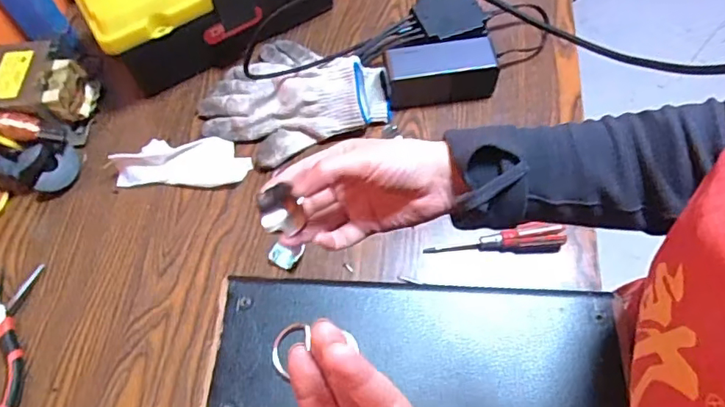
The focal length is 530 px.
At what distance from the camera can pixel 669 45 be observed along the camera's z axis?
1689 mm

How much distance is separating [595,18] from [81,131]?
59.97 inches

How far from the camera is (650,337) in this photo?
0.768ft

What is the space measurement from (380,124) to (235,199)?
0.609 ft

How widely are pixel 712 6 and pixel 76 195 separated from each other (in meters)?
1.969

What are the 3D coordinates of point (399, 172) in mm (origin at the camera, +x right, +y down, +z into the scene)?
(24, -20, 342)

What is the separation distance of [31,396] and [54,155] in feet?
0.813

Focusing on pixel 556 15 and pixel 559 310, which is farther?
pixel 556 15

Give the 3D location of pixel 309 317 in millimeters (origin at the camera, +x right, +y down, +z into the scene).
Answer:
(-31, 66, 304)

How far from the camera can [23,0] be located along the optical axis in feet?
1.996

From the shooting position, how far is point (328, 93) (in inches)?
23.76

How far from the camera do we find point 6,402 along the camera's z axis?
0.470 meters

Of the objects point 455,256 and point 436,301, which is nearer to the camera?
point 436,301

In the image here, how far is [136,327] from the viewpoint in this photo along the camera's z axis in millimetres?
515

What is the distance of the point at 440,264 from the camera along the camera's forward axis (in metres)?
0.555

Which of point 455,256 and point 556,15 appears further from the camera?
point 556,15

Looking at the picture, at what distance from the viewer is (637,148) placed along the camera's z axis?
34.0 centimetres

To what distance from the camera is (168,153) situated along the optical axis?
599mm

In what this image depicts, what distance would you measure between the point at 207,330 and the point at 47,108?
30.1 centimetres

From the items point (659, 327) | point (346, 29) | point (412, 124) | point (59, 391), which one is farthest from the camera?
point (346, 29)

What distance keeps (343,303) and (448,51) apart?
1.295 feet

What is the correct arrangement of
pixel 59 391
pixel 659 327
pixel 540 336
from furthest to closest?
1. pixel 59 391
2. pixel 540 336
3. pixel 659 327

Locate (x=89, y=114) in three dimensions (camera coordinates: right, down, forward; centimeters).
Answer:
(-31.5, -10.2, 61.1)
